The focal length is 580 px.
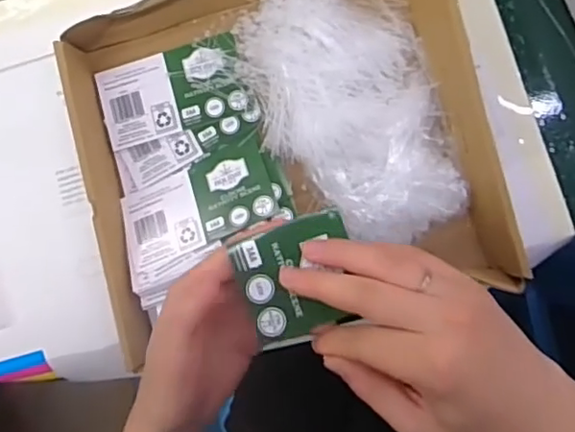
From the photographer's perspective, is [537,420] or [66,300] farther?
[66,300]

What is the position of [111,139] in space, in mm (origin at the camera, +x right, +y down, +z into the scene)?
(-150, -66, 486)

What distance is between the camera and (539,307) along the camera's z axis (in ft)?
3.187

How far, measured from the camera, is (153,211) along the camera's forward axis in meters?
0.481

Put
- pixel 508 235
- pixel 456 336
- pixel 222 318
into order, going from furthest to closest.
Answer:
pixel 508 235 > pixel 222 318 > pixel 456 336

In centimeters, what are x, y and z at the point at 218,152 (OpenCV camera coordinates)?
(-5.9, -5.5, 48.2)

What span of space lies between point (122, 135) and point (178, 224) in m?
0.092

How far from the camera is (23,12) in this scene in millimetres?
494

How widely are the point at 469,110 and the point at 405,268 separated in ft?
0.552

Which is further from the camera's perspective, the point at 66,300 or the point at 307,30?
the point at 66,300

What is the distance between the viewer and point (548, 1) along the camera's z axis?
0.469 metres

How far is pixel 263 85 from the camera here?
1.499 feet

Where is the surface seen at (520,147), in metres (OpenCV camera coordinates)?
(0.186, -0.056, 0.471)

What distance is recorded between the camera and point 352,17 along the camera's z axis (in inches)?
18.29

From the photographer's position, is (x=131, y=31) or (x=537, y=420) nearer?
(x=537, y=420)

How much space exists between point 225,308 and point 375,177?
0.170m

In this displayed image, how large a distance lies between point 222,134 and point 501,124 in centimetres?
22.7

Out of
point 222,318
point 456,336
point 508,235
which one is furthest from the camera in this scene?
point 508,235

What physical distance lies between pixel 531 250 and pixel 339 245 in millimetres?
217

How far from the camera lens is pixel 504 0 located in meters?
0.473

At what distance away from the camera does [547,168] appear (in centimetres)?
47.1

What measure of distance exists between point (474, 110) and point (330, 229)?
0.162m

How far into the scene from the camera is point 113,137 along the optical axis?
0.485m
